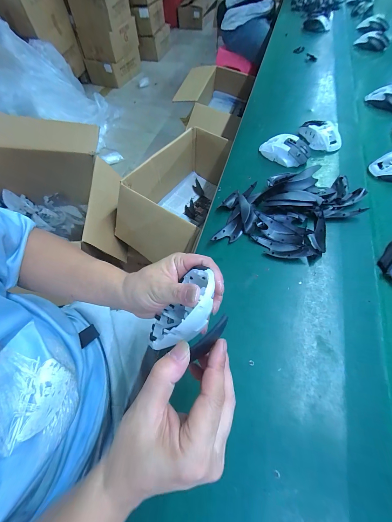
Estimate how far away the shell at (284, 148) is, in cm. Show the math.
Edge pixels: (258, 150), (310, 150)
True size ≈ 12.0 cm
Apparent size = 310 − 258 = 52 px
Focal length ≈ 220 px
Depth = focal length × true size / apparent size = 220 × 12.0 / 52 = 50.8 cm
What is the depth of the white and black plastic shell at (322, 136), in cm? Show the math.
Edge pixels: (298, 133), (339, 133)
True size ≈ 9.8 cm
Apparent size = 339 − 298 = 41 px
Depth = focal length × true size / apparent size = 220 × 9.8 / 41 = 52.6 cm
